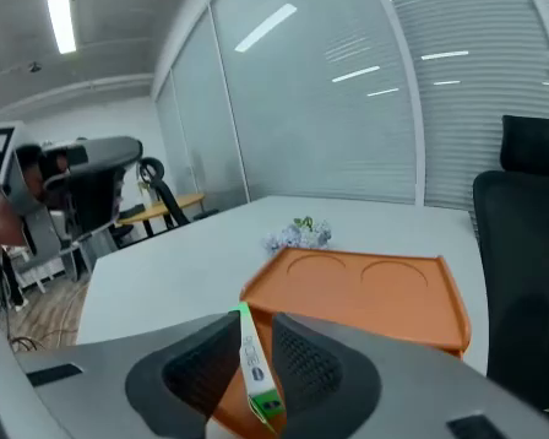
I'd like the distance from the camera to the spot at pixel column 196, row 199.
1982 millimetres
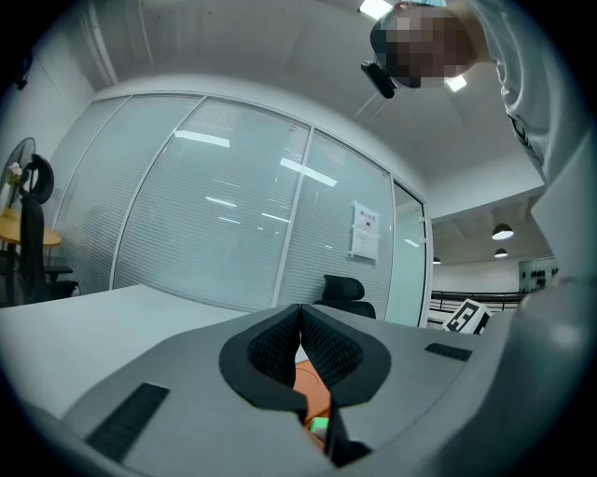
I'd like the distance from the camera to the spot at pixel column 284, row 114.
1173 millimetres
